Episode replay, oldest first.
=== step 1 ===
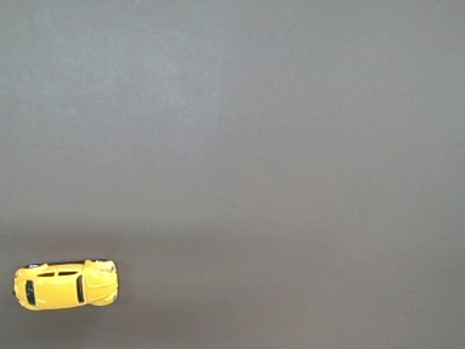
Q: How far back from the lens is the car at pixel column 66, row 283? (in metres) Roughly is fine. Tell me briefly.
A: 0.48 m from the camera.
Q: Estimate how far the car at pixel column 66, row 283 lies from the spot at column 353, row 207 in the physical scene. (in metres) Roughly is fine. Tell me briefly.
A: 0.32 m
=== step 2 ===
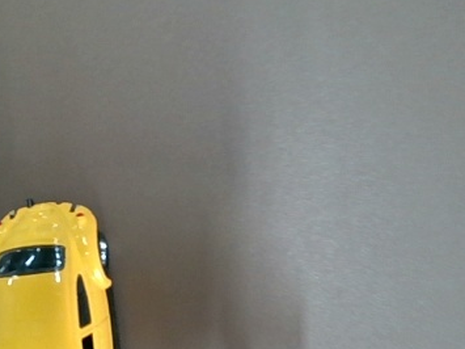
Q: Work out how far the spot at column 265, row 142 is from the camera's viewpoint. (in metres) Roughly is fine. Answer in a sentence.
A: That's 0.21 m.
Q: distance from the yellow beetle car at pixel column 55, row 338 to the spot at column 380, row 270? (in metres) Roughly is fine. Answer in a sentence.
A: They're about 0.13 m apart.
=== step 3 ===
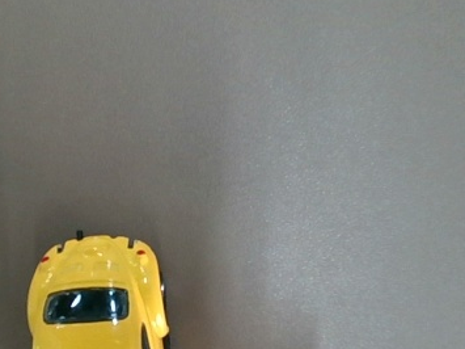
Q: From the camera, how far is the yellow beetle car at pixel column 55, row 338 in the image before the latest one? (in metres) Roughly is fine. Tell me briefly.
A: Depth: 0.16 m.
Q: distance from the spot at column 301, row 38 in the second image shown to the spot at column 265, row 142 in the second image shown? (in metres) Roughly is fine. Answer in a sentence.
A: They're about 0.04 m apart.
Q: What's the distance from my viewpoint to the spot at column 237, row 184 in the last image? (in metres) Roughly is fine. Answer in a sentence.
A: That's 0.19 m.
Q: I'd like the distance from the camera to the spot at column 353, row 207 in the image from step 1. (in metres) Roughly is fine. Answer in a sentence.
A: I'd estimate 0.58 m.
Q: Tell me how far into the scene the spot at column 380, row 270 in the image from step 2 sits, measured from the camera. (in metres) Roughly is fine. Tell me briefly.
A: Estimated at 0.21 m.
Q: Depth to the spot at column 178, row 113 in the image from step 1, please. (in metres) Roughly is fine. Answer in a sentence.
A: The spot at column 178, row 113 in the image from step 1 sits about 0.53 m away.
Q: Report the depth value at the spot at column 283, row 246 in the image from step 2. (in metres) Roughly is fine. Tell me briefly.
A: 0.21 m.
